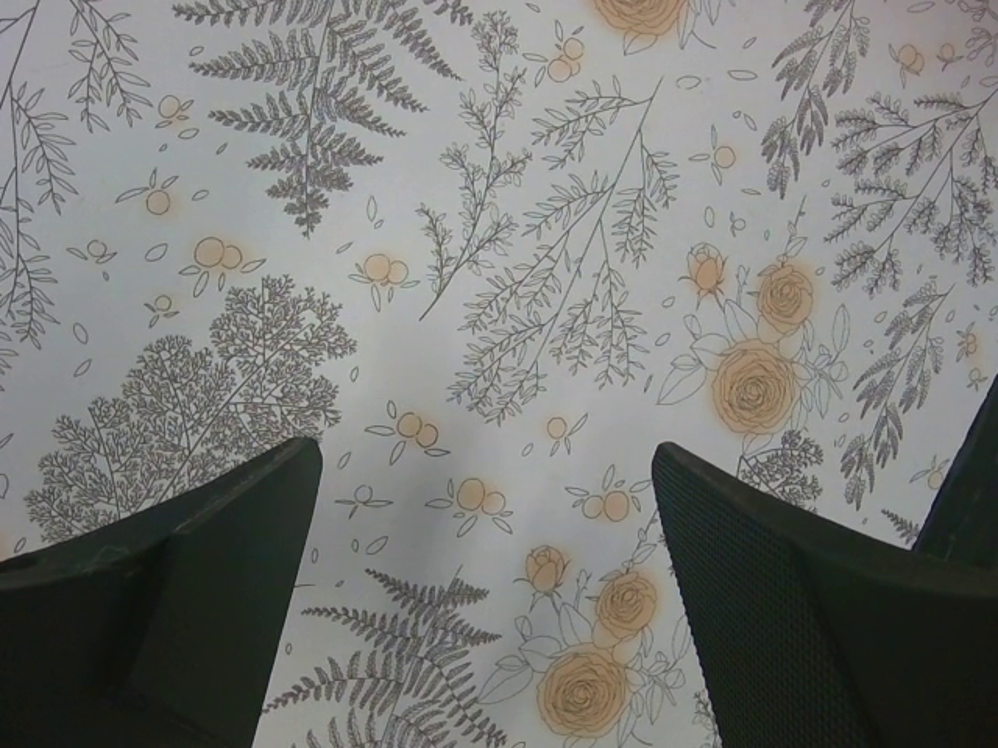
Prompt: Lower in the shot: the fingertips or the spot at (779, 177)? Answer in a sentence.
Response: In the shot, the fingertips appear lower than the spot at (779, 177).

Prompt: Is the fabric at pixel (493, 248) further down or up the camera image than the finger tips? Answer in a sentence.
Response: In the camera image, the fabric at pixel (493, 248) appears further up.

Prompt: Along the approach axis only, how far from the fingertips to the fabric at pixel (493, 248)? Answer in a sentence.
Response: The fingertips would draw even with the fabric after a forward move of 10.9cm.

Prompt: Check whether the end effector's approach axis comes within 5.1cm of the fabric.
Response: yes

